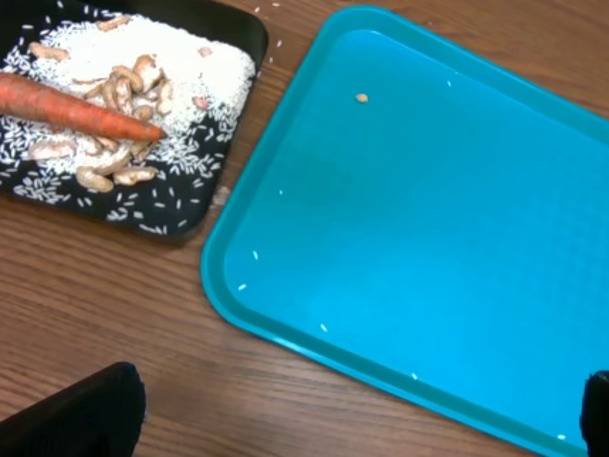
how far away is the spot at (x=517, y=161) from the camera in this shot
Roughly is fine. 15 in
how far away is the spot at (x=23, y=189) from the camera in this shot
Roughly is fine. 13 in
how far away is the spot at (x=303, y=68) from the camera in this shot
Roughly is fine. 15 in
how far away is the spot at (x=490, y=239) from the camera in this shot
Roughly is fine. 14 in
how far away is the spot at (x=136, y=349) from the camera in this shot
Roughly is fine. 13 in
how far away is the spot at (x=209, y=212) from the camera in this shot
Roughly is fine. 14 in
